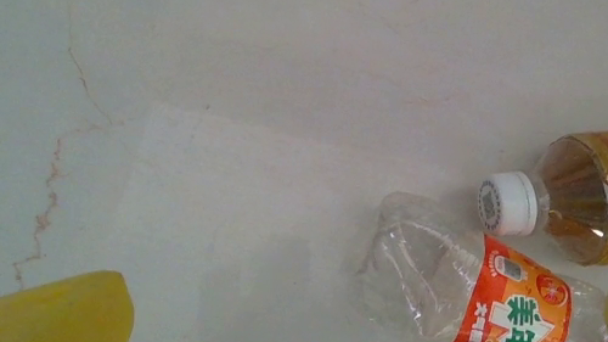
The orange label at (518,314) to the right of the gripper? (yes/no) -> Yes.
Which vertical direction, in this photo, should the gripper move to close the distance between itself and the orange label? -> Down.
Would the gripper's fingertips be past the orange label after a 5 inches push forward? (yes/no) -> Yes.
